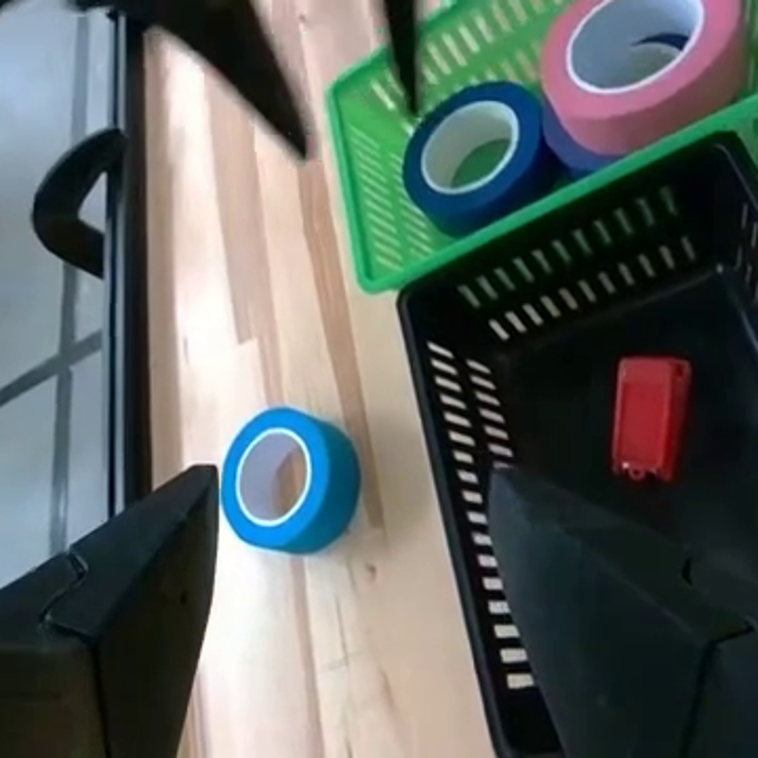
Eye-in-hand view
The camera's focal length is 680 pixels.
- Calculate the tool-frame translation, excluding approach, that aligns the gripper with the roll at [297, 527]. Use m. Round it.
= left: 0.02, down: 0.09
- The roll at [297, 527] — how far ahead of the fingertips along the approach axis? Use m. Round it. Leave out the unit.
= 0.15
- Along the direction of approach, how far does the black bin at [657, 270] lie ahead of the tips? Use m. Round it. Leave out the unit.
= 0.14
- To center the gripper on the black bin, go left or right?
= right
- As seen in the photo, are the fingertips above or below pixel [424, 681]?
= above
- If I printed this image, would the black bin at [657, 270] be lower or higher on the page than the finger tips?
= higher
